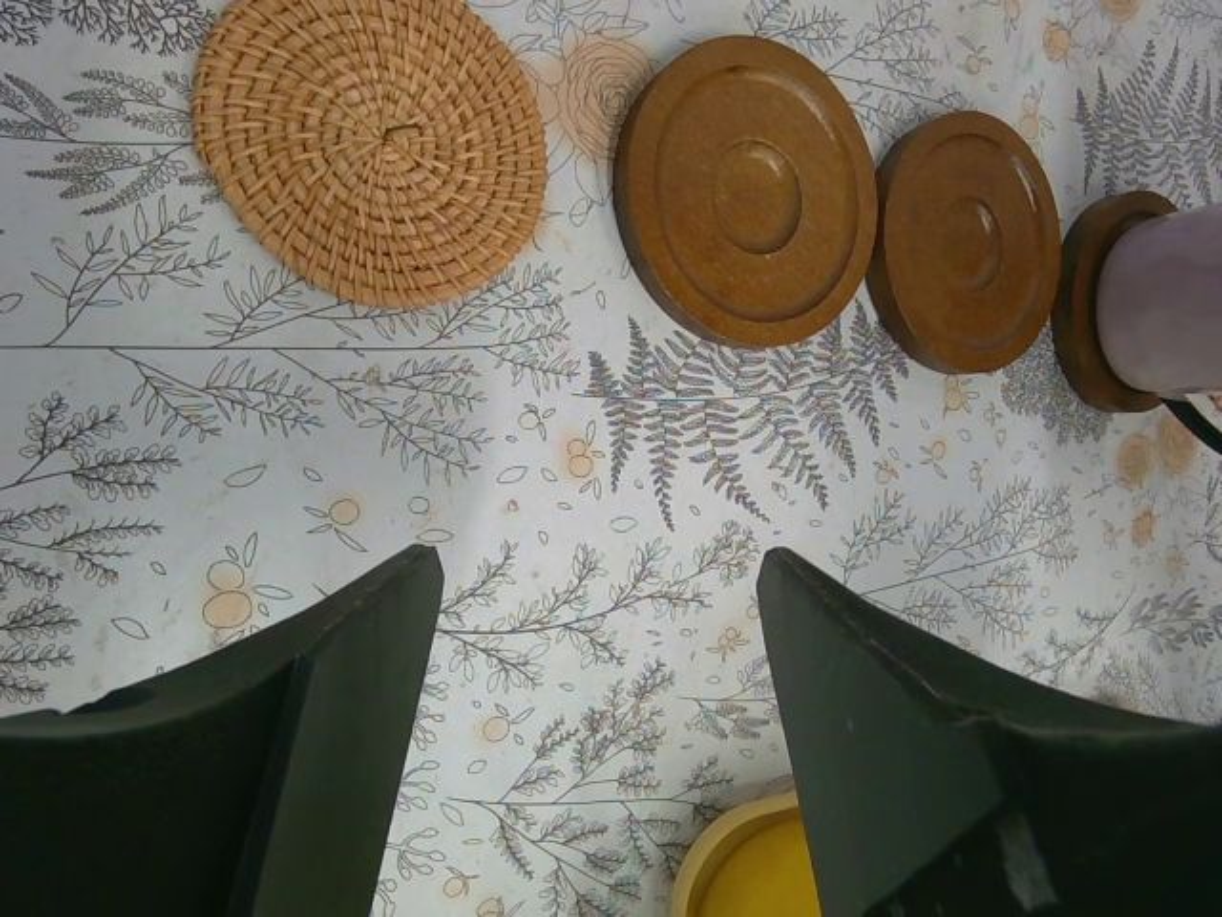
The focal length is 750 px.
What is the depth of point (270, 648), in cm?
9.3
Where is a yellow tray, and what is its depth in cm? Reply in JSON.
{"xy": [745, 868], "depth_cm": 28.4}
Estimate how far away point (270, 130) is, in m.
0.203
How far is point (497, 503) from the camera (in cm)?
24.4
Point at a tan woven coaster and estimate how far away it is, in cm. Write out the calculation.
Position in the image: (371, 128)
Opposite edges: (199, 153), (545, 153)
Size in the image = 545 - 199 = 346 px
Real size ≈ 9.9 cm
Distance = focal length * real size / size in the image = 750 * 9.9 / 346 = 21.5 cm
